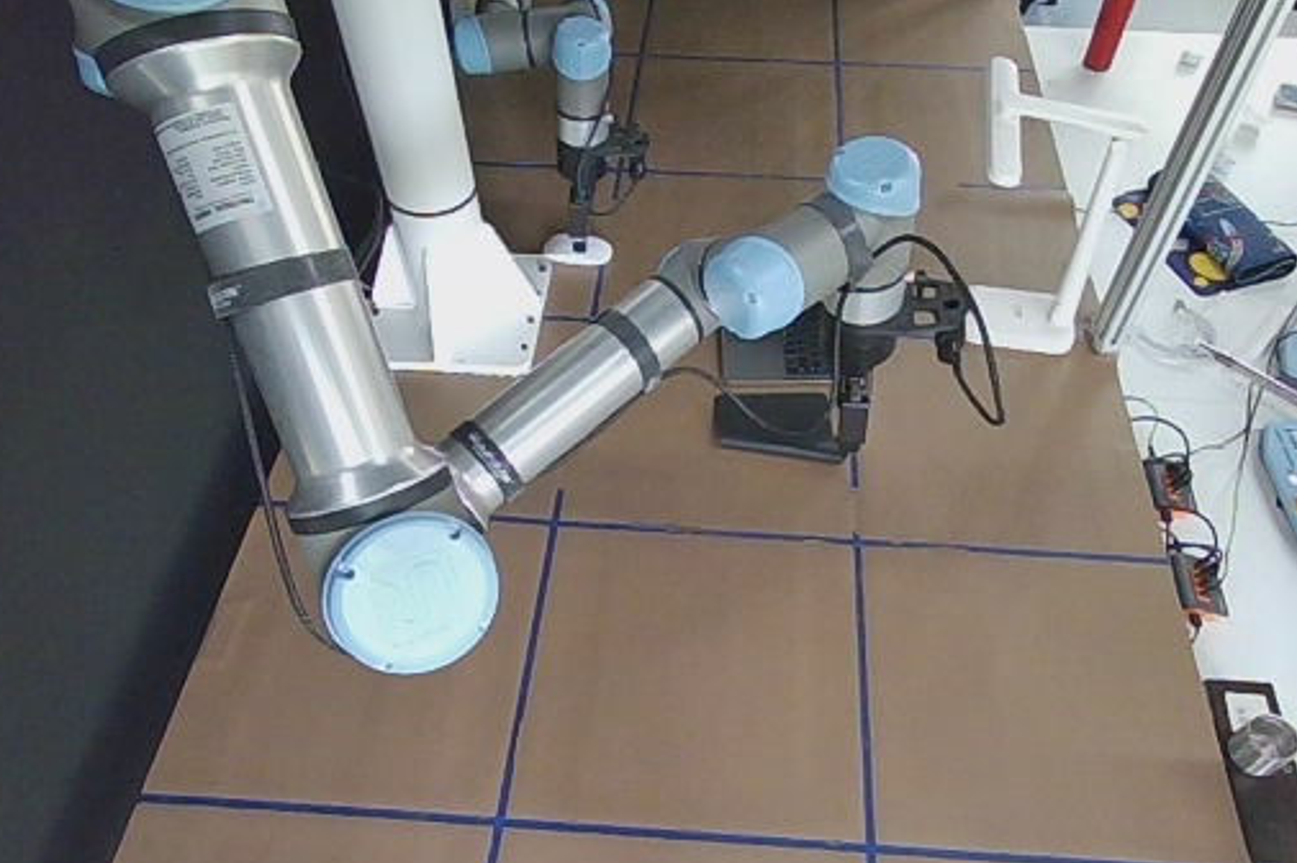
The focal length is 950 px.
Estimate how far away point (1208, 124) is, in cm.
113.6
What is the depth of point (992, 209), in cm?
163.8
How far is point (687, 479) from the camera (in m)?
1.29
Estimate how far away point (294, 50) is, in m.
0.58
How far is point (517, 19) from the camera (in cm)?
133.0
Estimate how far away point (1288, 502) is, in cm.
138.0
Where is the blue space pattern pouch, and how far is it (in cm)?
(1221, 245), 171.5 cm
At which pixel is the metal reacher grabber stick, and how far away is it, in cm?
(1187, 332), 161.8 cm
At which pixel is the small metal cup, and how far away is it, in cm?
(1264, 743), 108.2 cm
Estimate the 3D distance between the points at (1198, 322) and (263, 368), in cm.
156.5
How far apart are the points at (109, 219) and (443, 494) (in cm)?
67.3
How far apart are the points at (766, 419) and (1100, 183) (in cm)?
53.8
